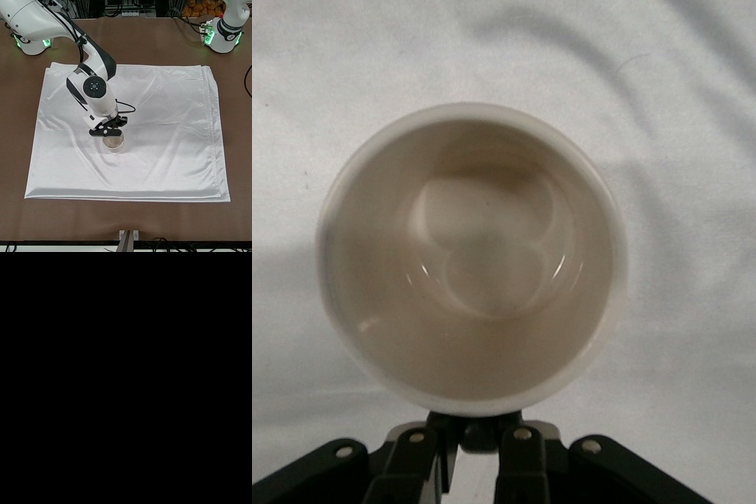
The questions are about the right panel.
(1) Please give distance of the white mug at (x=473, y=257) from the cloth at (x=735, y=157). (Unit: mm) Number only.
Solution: 157
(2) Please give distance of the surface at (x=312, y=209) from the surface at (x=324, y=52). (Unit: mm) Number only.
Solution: 92
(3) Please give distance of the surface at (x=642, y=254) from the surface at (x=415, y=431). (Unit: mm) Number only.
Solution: 166
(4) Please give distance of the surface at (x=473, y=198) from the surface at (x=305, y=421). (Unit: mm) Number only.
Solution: 196
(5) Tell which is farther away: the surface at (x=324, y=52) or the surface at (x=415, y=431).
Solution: surface at (x=324, y=52)
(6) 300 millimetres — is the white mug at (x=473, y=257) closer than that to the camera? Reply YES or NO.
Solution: YES
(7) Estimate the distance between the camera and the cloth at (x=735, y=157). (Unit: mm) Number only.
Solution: 225
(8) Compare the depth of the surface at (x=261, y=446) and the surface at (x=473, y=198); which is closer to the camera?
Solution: surface at (x=473, y=198)
